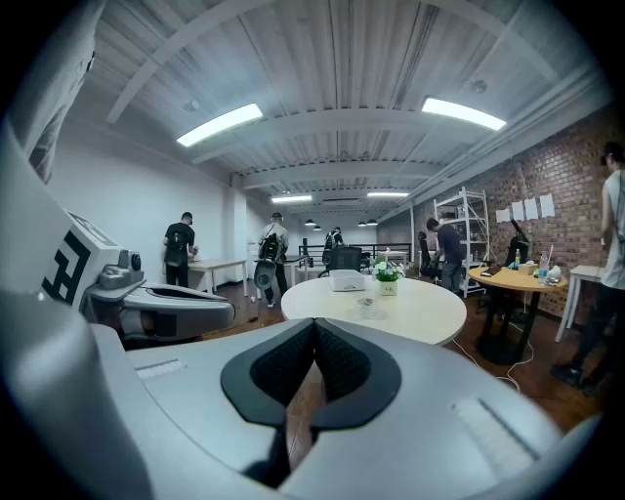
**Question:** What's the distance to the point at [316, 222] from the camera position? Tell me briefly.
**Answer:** The camera sees the point at [316, 222] at a depth of 5.48 m.

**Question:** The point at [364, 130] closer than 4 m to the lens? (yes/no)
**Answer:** Yes.

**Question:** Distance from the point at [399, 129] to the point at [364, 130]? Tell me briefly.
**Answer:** distance from the point at [364, 130] to the point at [399, 129] is roughly 0.69 m

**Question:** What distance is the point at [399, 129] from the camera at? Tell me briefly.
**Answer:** The estimated depth of the point at [399, 129] from the camera is 1.56 m.

